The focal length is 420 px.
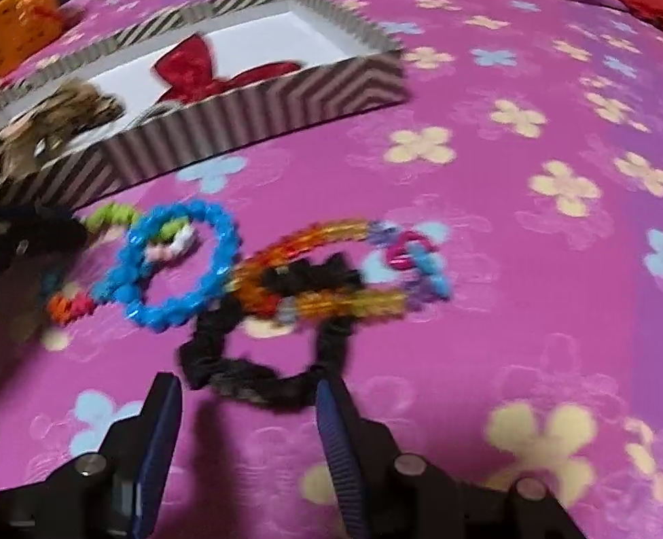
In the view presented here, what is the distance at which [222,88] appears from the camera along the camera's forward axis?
0.238 m

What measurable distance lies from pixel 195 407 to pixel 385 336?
74 millimetres

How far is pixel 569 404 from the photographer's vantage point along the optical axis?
5.04 inches

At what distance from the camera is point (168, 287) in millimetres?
171

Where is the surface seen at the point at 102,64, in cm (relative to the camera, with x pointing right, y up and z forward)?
(-21.8, 21.1, 33.4)

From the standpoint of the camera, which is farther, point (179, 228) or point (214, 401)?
point (179, 228)

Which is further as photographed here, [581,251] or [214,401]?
[581,251]

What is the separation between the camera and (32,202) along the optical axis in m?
0.191

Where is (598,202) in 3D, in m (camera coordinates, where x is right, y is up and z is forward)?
(0.144, 0.035, 0.186)

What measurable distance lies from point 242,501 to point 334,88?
0.206 metres

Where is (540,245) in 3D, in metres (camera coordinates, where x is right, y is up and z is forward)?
(0.096, 0.011, 0.172)

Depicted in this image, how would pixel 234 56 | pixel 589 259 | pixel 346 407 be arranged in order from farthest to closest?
pixel 234 56
pixel 589 259
pixel 346 407

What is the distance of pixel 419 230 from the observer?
0.181 metres

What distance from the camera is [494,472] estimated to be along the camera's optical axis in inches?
4.61

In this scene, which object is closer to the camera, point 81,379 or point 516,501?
point 516,501

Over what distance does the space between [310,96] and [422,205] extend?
8.9cm

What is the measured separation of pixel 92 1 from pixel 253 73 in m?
0.685

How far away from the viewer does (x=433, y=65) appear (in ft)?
0.921

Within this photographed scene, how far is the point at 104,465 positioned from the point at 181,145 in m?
0.183

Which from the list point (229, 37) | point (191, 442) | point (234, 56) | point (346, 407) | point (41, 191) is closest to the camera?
point (346, 407)

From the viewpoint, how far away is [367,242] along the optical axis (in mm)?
178

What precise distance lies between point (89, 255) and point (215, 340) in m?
0.097

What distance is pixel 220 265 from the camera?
168 mm
